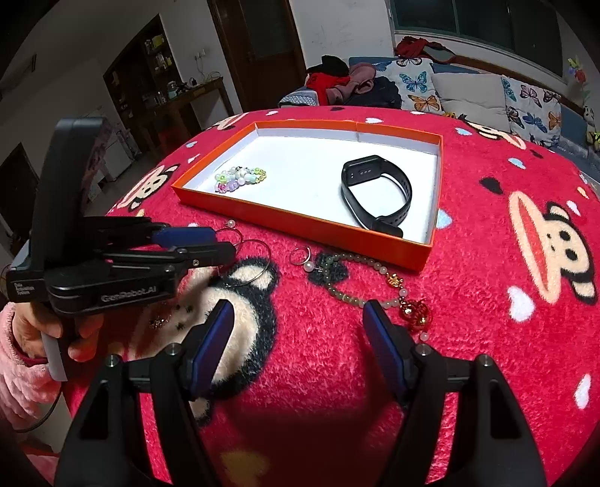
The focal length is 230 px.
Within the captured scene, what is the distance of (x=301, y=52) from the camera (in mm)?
1513

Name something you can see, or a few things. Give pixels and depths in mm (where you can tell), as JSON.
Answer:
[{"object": "pastel bead bracelet", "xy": [240, 177]}, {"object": "orange tray", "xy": [400, 253], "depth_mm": 146}, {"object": "black wristband", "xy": [375, 198], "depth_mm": 209}, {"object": "red plush monkey-print cloth", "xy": [525, 262]}, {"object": "small pearl earring", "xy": [231, 223], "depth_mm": 227}]

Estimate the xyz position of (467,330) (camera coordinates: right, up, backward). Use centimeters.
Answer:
(11.0, -5.7, -11.6)

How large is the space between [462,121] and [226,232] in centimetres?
45.7

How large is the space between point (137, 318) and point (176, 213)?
0.501 ft

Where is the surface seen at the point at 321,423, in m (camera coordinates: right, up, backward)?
(0.011, -0.100, -0.099)

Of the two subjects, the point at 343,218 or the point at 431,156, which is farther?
the point at 431,156

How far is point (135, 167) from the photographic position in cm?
311.6

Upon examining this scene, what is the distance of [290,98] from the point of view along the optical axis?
3.818ft

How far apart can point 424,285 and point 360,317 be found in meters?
0.053

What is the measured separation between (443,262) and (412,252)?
0.041m

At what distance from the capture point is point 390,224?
0.161 meters

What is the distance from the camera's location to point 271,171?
27.9cm

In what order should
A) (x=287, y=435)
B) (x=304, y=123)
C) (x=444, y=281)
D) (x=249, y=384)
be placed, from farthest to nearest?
(x=304, y=123) > (x=444, y=281) > (x=249, y=384) > (x=287, y=435)

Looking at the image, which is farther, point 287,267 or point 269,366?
point 287,267

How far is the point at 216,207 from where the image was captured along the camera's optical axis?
9.14 inches

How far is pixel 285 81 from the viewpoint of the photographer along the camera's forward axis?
1931mm

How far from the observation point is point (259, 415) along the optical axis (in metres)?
0.107
